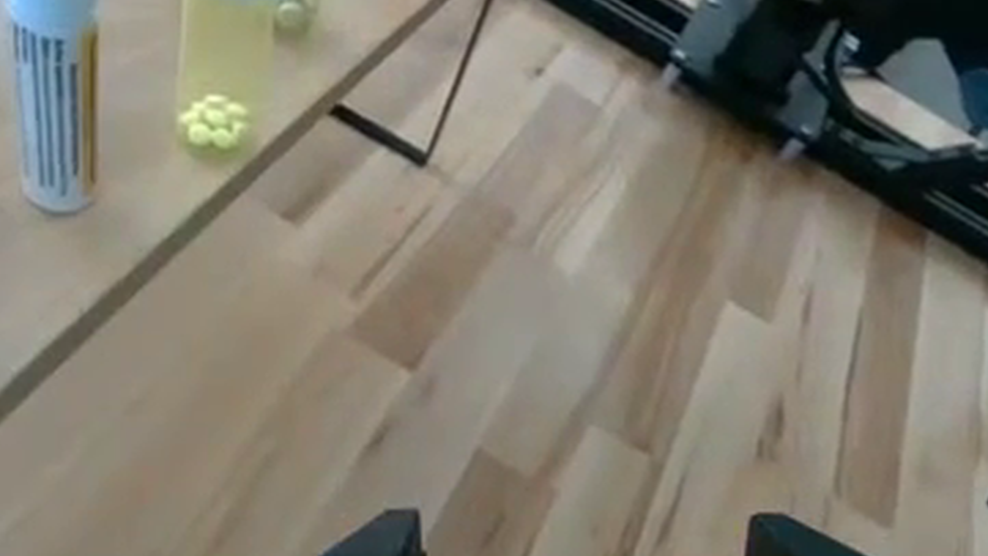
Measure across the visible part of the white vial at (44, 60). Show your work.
Real size ≈ 1.7 cm
Edge pixels: (14, 64), (93, 56)
Size in the image = √((93 − 14)² + (64 − 56)²) = 79 px
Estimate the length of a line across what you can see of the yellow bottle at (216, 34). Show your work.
Real size ≈ 2.5 cm
Edge pixels: (183, 34), (276, 36)
Size in the image = √((276 − 183)² + (36 − 34)²) = 93 px
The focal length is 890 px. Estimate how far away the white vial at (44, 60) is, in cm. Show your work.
Depth = focal length × real size ÷ size in the image = 890 × 1.7 ÷ 79 = 19.2 cm
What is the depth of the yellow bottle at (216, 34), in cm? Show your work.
Depth = focal length × real size ÷ size in the image = 890 × 2.5 ÷ 93 = 23.9 cm
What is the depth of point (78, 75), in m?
0.199
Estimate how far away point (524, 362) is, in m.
0.465
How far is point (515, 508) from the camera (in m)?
0.411
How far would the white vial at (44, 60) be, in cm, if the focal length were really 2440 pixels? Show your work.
Depth = focal length × real size ÷ size in the image = 2440 × 1.7 ÷ 79 = 52.5 cm
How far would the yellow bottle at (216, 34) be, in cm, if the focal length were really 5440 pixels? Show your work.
Depth = focal length × real size ÷ size in the image = 5440 × 2.5 ÷ 93 = 146.2 cm
